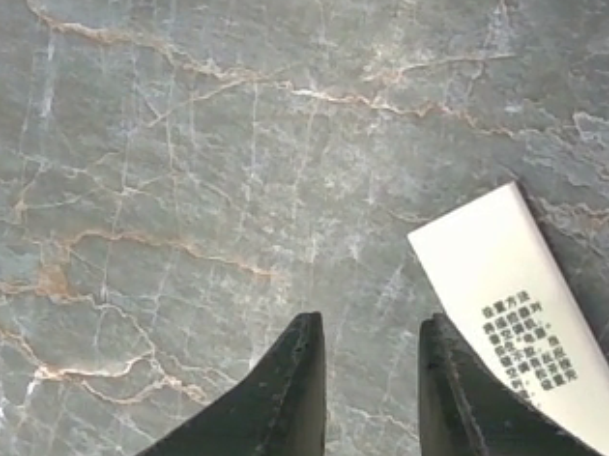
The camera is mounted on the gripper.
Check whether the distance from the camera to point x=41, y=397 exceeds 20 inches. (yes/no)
No.
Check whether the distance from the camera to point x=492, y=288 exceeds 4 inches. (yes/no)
Yes.
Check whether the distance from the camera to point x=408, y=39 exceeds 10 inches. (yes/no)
No.
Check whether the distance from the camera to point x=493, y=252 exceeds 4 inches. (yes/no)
Yes.
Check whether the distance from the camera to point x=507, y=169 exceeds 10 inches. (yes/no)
No.
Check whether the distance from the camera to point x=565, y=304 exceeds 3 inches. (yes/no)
Yes.
